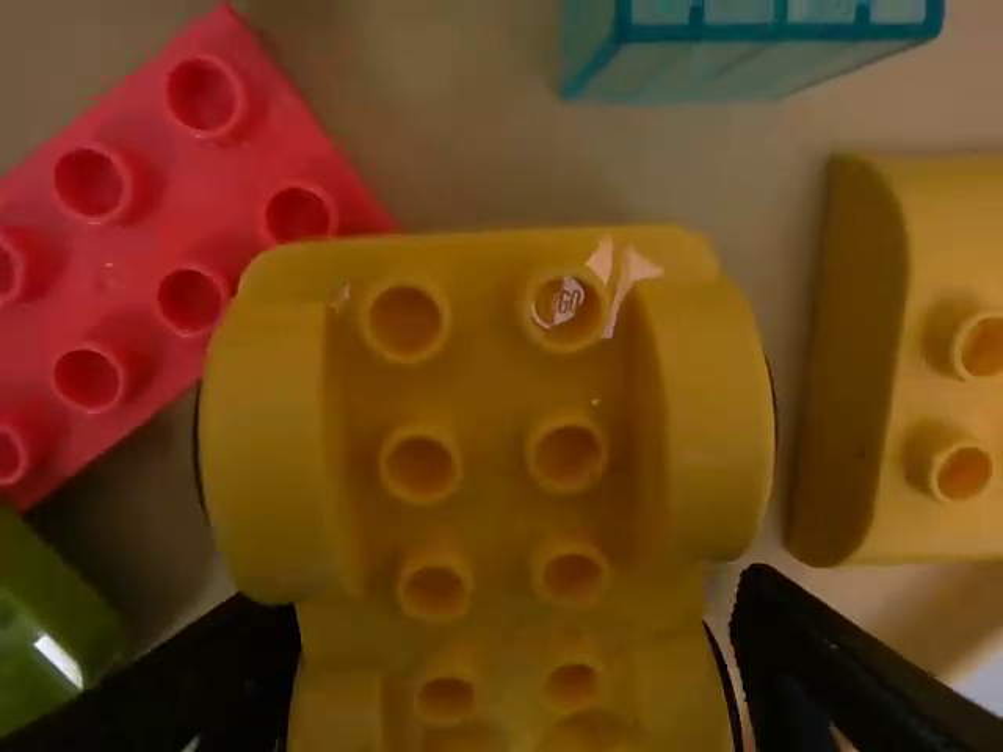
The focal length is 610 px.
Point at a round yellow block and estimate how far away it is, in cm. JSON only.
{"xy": [925, 282], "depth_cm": 7.5}
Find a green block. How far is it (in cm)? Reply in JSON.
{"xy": [47, 629], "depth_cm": 7.4}
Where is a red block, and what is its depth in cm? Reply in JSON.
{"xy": [165, 242], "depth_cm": 7.3}
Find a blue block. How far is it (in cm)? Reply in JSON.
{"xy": [753, 47], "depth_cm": 6.1}
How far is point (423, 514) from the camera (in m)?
0.068
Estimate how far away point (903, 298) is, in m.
0.076
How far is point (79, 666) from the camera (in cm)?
7.5
